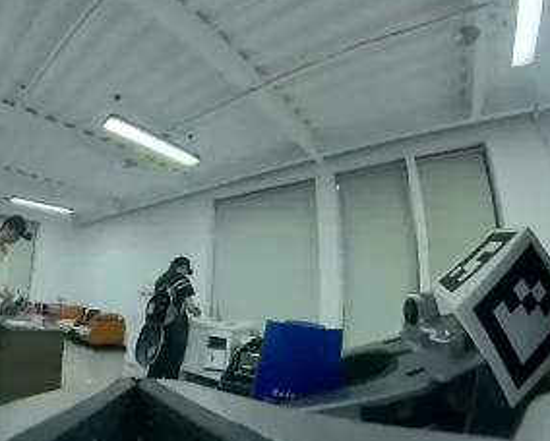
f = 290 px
Prompt: Which of the spot at pixel (105, 345) and the spot at pixel (372, 256) is the camera farther from?
Response: the spot at pixel (105, 345)

Prompt: Taking depth into account, what's the distance between the spot at pixel (384, 111) and the spot at pixel (372, 256)?
Response: 1.52m

Prompt: Estimate the distance that separates the spot at pixel (93, 204) and the spot at pixel (35, 180).
Response: 1.22m

Prompt: what depth is the spot at pixel (35, 180) at
Response: 3.73m

Prompt: From where the camera sits, does the spot at pixel (392, 300) lie nearer than the spot at pixel (93, 204)? Write 1 for yes and 0 for no.
Response: 1

